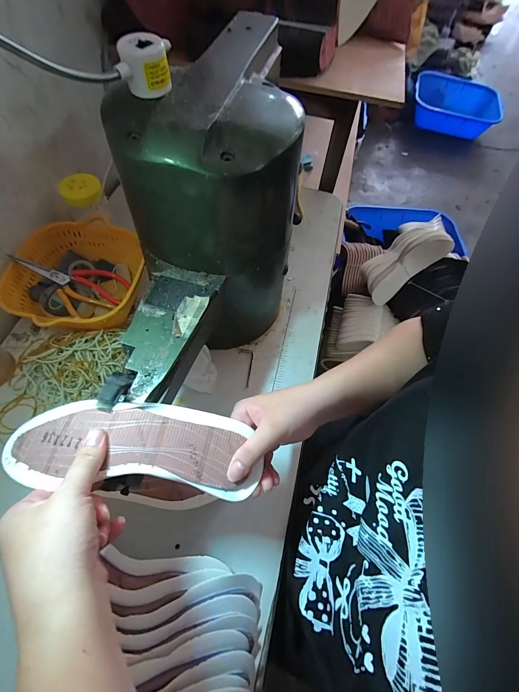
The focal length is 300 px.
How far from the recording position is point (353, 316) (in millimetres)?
962

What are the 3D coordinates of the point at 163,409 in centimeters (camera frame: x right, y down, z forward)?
(-9.1, 6.1, 28.6)

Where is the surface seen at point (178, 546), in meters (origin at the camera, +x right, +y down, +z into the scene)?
(-0.105, 0.261, 0.392)

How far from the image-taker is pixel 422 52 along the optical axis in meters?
1.942

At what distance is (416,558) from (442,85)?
108.89 inches

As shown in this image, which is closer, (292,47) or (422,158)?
(292,47)

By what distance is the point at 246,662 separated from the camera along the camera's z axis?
32.1 centimetres

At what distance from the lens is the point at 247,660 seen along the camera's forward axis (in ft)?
1.056

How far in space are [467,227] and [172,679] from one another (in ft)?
7.069

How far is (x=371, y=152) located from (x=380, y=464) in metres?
2.275

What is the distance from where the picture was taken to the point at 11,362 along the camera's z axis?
1.573 ft

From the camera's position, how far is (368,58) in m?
0.638

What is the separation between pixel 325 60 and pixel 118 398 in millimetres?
711

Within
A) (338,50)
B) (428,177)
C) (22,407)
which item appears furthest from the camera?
(428,177)

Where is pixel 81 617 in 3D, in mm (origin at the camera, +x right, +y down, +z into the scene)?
(-101, 154, 170)

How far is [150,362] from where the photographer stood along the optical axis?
31.1 centimetres

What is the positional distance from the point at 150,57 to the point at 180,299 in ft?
0.698

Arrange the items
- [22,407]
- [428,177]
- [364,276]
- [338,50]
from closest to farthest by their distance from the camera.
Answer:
[22,407] → [338,50] → [364,276] → [428,177]

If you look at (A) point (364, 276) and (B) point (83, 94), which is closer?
(B) point (83, 94)

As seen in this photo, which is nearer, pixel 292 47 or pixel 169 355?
pixel 169 355

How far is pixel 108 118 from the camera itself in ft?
0.930

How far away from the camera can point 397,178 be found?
6.033ft

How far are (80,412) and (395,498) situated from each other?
283 mm
